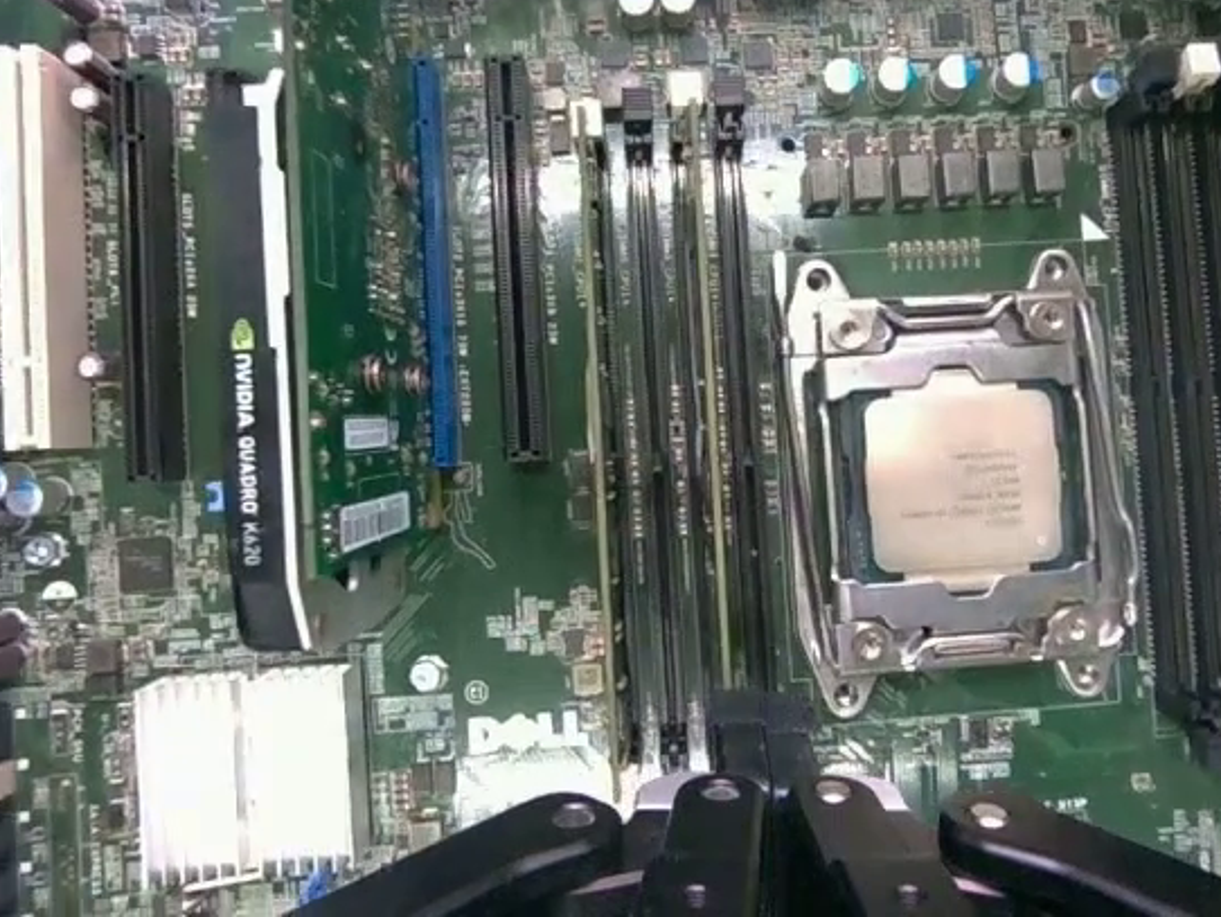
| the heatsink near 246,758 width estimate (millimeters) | 45 |
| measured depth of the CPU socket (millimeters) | 198 |
